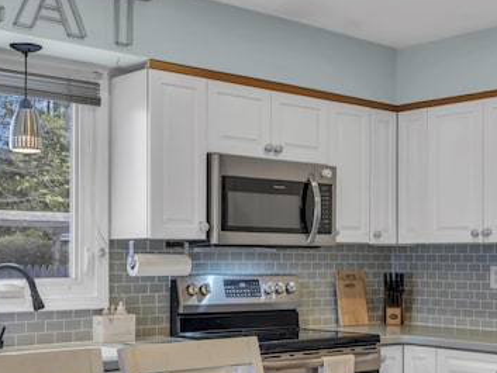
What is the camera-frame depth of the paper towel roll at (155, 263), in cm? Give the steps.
Opposite edges: (126, 264), (192, 264)
Real size across the view ≈ 29.8 cm
Size in the image = 192 - 126 = 66 px
Focal length ≈ 910 px
Distance from the camera = focal length × real size / size in the image = 910 × 29.8 / 66 = 410.9 cm
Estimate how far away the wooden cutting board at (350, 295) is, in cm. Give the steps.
Opposite edges: (349, 270), (354, 327)
Real size across the view ≈ 32.3 cm
Size in the image = √((354 - 349)² + (327 - 270)²) = 57 px
Distance from the camera = focal length × real size / size in the image = 910 × 32.3 / 57 = 515.7 cm
